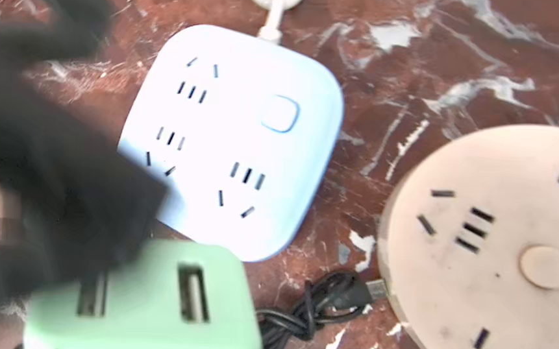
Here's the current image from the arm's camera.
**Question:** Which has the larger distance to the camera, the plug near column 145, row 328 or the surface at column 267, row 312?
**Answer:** the surface at column 267, row 312

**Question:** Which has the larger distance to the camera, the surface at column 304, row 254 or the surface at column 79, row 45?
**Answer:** the surface at column 304, row 254

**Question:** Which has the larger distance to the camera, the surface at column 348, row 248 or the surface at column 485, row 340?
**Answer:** the surface at column 348, row 248

